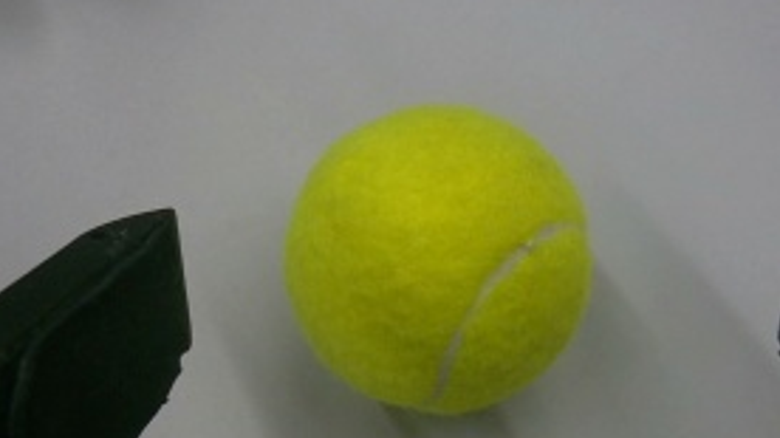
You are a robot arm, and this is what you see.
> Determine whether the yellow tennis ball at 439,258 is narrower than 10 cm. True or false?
true
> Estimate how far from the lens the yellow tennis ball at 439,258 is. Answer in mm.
105 mm
